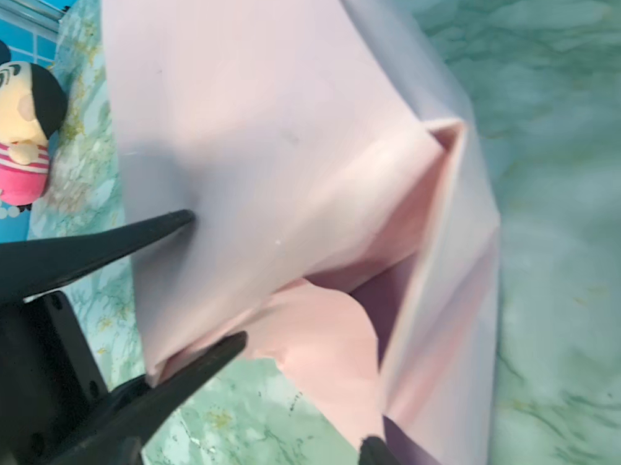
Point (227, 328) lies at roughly 0.158 m from the camera.
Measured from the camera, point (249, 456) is 0.220 m away.
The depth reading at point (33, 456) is 0.120 m.
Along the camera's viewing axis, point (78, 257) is 0.132 m out.
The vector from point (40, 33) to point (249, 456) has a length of 0.735 m.
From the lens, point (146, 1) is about 0.170 m away.
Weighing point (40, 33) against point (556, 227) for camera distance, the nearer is point (556, 227).
